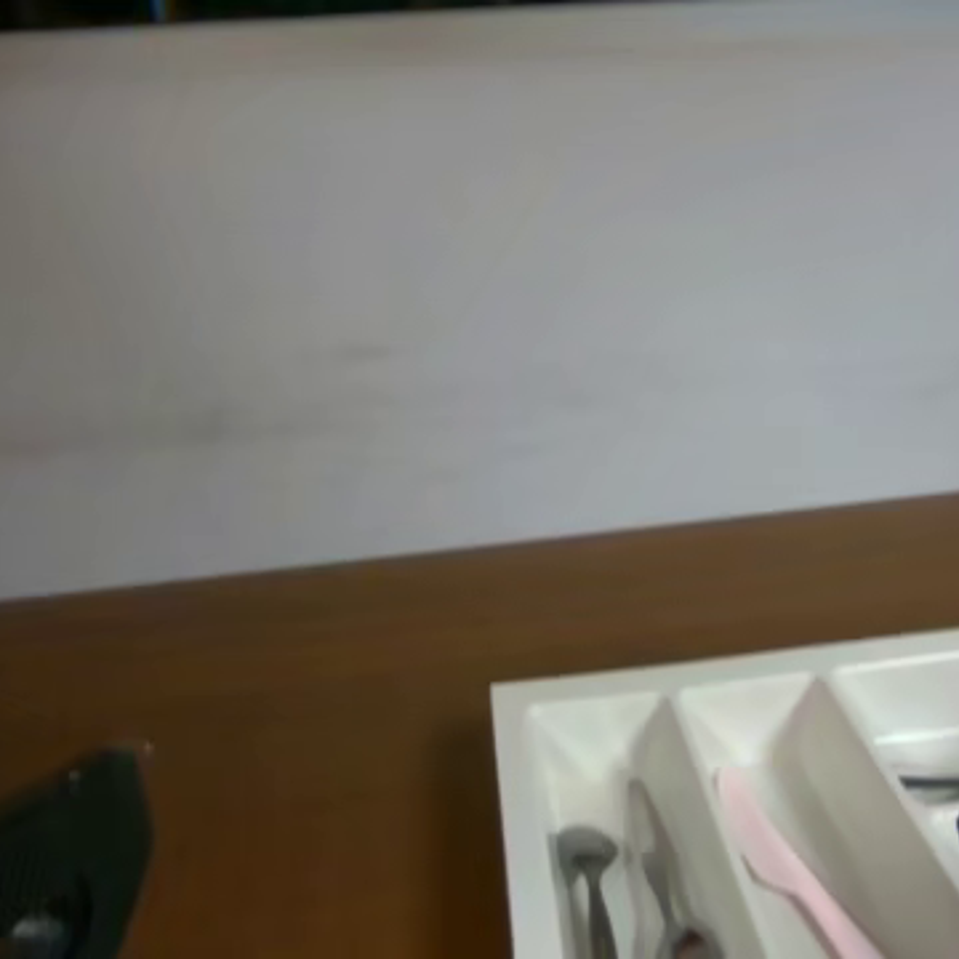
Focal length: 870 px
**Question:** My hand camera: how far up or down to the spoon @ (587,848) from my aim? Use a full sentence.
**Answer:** Seen from the wrist camera, the spoon @ (587,848) sits off the gripper axis vertically, at 26.3 cm down.

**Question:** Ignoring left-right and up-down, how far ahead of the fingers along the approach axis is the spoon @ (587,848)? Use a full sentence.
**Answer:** In the pointing direction, the distance still to close between the jaws and the spoon @ (587,848) is 21.9 cm.

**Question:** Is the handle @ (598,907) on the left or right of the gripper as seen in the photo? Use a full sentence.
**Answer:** Aligning the TCP with the handle @ (598,907) requires a shift to the right.

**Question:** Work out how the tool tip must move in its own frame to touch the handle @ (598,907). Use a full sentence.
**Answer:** The hand-frame displacement from the fingertips to the handle @ (598,907) is 1.6 cm right, 26.3 cm down and 18.7 cm forward.

